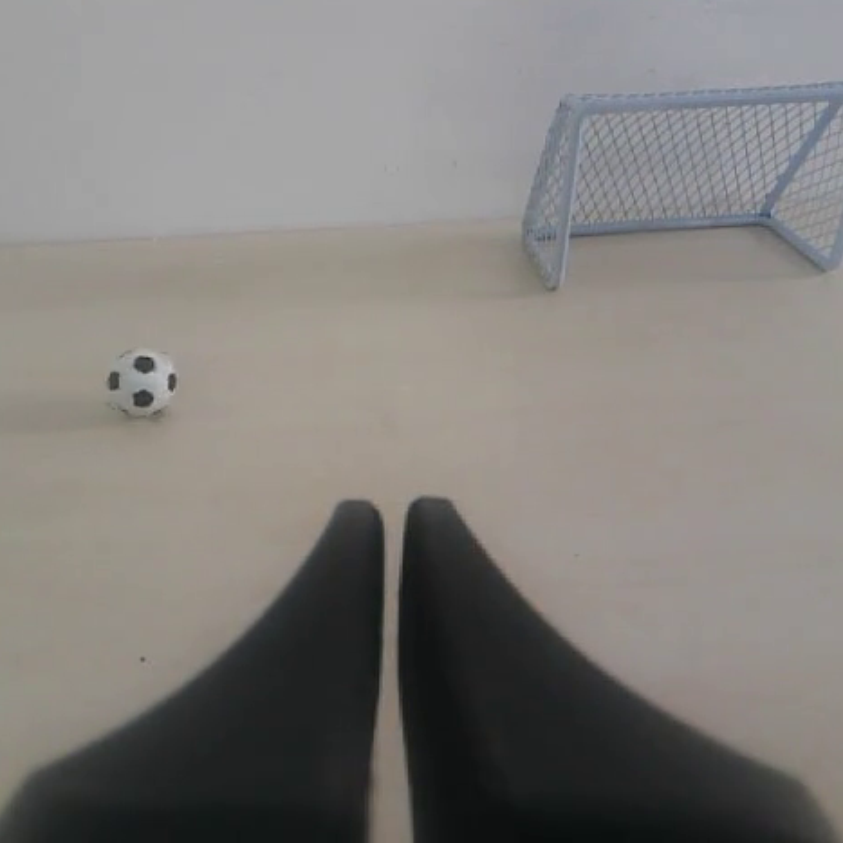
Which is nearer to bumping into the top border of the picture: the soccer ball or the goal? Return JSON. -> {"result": "the goal"}
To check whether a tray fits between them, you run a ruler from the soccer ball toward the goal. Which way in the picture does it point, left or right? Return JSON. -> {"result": "right"}
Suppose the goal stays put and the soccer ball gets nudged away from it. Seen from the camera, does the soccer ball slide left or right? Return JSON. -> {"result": "left"}
